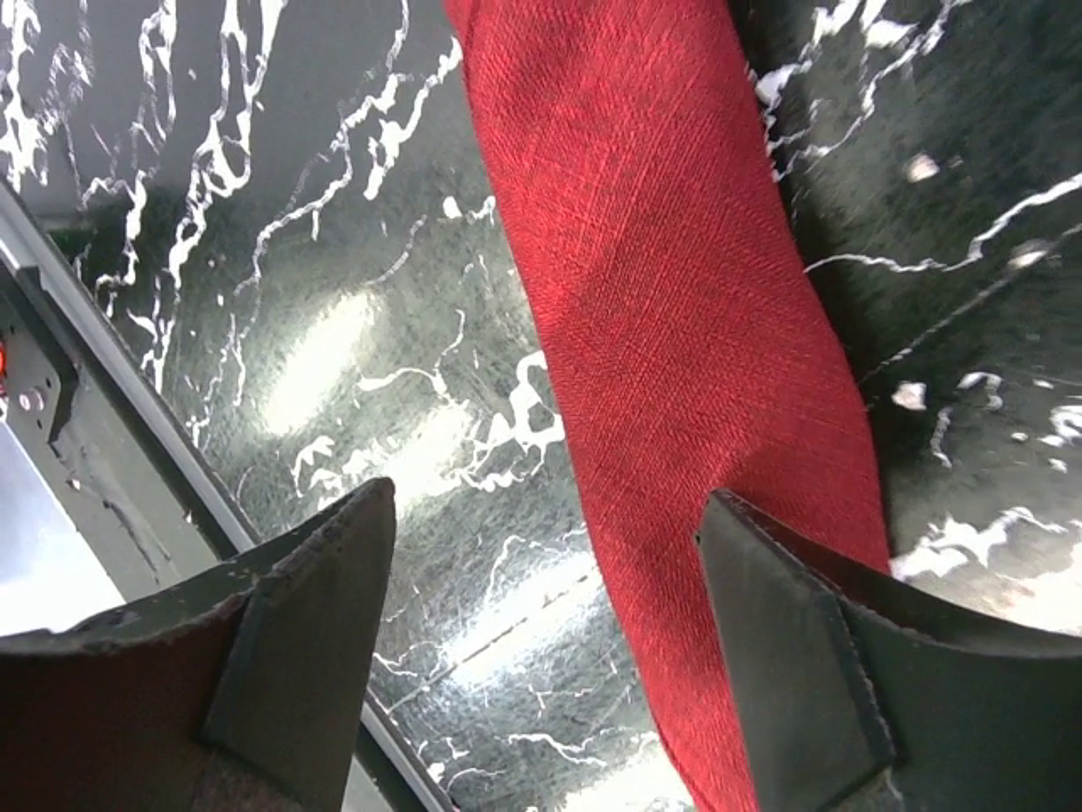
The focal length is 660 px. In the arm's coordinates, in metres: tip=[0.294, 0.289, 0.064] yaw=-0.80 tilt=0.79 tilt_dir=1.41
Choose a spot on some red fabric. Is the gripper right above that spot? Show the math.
Red fabric: at (700, 373)
Spot straight below the gripper: (575, 476)
Error right in the picture ≈ 0.029 m
Error up in the picture ≈ 0.029 m
Picture right, in the arm's axes = (cos(yaw), sin(yaw)) = (cos(-0.80), sin(-0.80)) = (0.697, -0.717)
Picture up, in the arm's axes = (-sin(yaw), cos(yaw)) = (0.717, 0.697)
Move = error right × picture right + error up × picture up = 0.029 × (0.697, -0.717) + 0.029 × (0.717, 0.697) = (0.041, -0.001) m
Goal = tip + move = (0.294, 0.289) + (0.041, -0.001) = (0.335, 0.288) m
Length of the move = √(0.041² + (-0.001)²) = 0.041 m
Lined up (within 0.02 m)? 0.041 ≥ 0.02, so no
